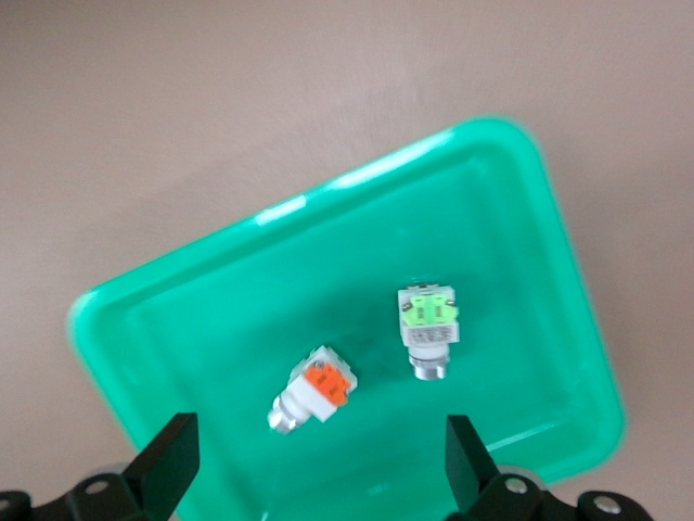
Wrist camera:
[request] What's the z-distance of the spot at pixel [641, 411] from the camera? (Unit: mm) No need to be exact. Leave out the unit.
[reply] 322
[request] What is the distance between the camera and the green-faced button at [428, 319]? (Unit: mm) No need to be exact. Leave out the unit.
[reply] 278
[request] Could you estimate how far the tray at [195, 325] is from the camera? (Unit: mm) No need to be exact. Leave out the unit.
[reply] 310
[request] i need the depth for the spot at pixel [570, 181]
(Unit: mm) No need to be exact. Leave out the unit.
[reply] 286
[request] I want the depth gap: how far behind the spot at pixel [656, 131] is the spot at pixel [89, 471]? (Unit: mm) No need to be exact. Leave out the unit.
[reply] 58
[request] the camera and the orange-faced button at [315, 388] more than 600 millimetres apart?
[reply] No.
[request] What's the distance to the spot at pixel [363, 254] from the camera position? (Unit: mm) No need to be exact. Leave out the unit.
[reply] 298
